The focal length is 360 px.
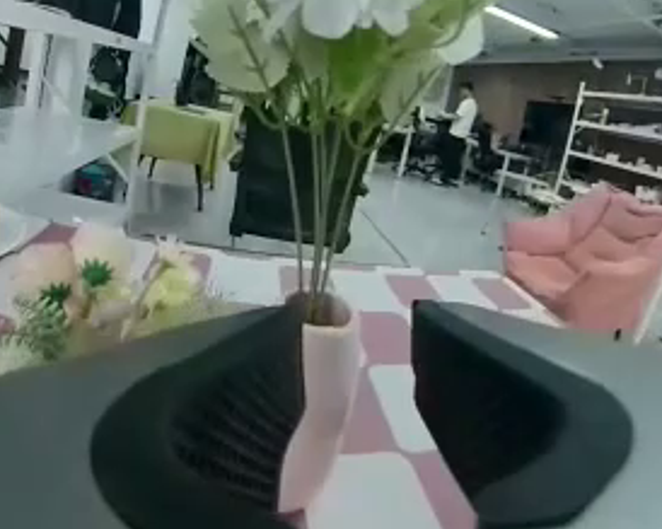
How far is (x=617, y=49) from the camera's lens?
10.909 feet

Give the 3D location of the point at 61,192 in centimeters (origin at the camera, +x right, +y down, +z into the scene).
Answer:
(-148.5, -29.6, 177.0)

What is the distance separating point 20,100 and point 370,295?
4730 millimetres

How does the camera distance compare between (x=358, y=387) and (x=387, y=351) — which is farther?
(x=387, y=351)

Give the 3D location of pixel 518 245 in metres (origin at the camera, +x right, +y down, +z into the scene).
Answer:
(0.898, -0.053, 1.666)

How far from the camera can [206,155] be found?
226.9 centimetres

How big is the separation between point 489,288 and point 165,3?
6.115ft

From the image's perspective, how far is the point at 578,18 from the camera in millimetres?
3345

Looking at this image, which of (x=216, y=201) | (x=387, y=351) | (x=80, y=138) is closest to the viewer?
(x=387, y=351)

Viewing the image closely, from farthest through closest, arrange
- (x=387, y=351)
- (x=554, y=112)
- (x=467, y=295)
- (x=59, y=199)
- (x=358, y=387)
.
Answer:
(x=554, y=112)
(x=59, y=199)
(x=467, y=295)
(x=387, y=351)
(x=358, y=387)

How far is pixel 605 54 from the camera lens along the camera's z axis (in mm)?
3480

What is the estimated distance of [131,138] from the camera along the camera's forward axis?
1559 mm

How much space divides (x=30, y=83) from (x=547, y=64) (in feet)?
18.672

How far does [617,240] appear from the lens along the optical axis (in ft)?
5.045

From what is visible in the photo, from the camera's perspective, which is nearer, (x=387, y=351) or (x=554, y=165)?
(x=387, y=351)

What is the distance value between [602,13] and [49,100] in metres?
5.490

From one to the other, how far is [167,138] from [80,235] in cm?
231.3

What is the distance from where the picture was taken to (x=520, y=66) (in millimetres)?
4328

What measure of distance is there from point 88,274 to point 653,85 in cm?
516.4

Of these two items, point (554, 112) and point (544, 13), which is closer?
point (544, 13)

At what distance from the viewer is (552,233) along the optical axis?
1690 millimetres

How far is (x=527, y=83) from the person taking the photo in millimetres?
4331

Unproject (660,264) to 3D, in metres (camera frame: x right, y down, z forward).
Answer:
(1.364, 0.108, 1.245)
